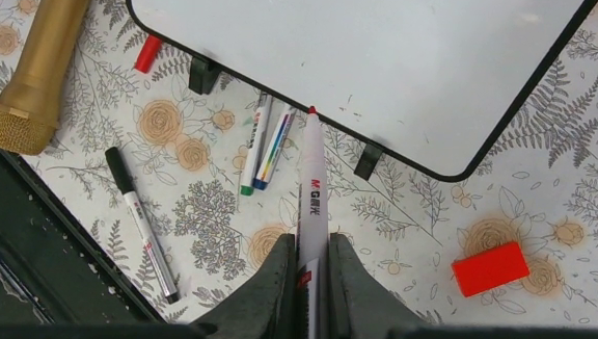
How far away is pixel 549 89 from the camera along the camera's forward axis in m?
0.338

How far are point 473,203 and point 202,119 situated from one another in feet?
0.758

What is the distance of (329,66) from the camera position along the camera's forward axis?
314 millimetres

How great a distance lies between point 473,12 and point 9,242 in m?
0.417

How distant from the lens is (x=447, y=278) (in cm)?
33.9

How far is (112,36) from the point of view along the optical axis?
40.7cm

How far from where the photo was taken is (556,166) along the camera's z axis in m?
0.332

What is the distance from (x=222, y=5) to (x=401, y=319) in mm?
298

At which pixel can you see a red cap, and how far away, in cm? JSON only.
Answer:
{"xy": [146, 52], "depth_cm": 39.1}

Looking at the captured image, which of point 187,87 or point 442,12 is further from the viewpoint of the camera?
point 187,87

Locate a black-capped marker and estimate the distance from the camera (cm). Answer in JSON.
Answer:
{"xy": [141, 224], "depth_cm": 37.8}

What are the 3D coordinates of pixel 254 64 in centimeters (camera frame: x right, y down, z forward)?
(-3.3, -7.9, 34.6)

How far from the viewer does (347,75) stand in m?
0.311

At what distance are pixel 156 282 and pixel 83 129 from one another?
150mm

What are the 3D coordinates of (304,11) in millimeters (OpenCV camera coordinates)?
(4, -104, 300)

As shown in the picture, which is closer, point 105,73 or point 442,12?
point 442,12

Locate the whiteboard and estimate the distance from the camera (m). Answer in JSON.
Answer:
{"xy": [370, 26], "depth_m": 0.280}

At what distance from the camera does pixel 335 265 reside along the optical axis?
0.365 feet

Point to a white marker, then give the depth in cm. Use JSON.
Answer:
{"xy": [313, 182], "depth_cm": 15.2}

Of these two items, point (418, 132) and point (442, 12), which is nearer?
point (442, 12)

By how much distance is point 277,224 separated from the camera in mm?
366
